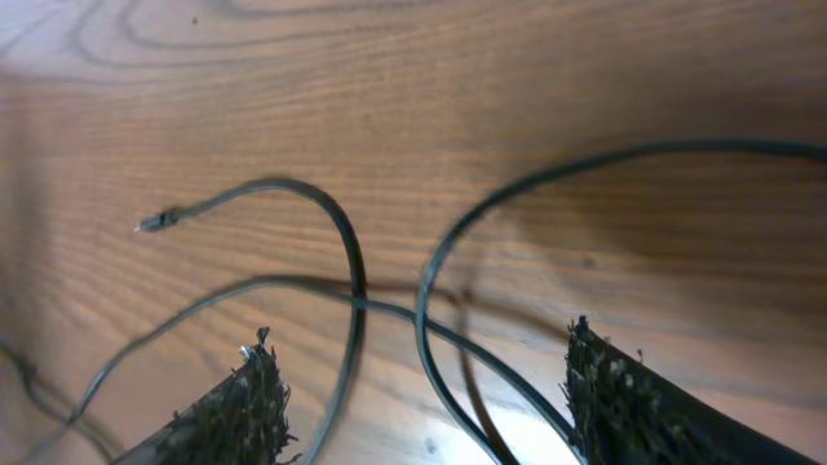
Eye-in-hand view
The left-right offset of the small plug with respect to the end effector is 172 mm left.
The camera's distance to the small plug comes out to 285 mm.
